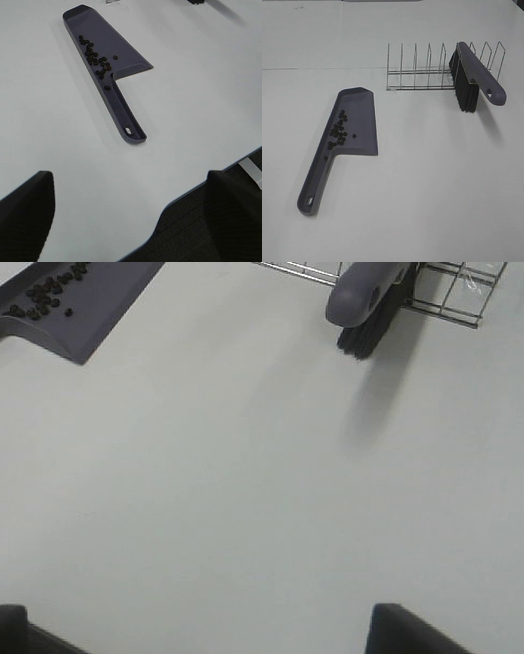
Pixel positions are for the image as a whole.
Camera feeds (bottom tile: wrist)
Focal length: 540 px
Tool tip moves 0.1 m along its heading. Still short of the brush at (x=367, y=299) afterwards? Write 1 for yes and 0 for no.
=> 1
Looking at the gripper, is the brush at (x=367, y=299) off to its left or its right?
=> right
